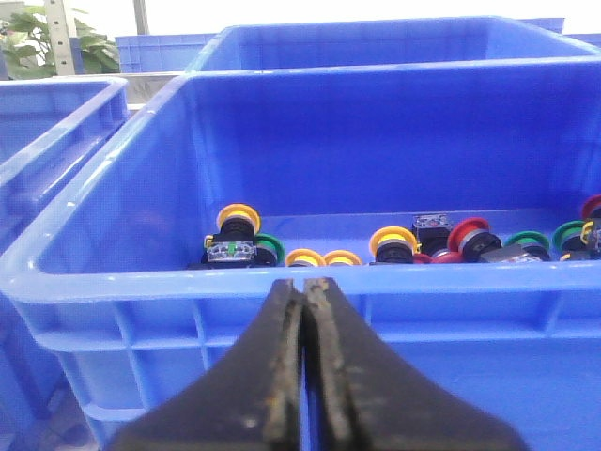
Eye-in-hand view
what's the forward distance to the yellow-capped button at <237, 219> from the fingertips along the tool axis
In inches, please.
roughly 10.6 in

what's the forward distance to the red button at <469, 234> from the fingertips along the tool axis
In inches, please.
roughly 9.8 in

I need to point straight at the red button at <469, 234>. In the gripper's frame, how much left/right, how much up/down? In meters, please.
0.141 m right; 0.082 m down

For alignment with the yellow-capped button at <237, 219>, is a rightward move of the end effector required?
no

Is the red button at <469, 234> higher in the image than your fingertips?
yes

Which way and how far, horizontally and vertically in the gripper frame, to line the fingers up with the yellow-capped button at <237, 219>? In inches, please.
2.0 in left; 3.0 in down

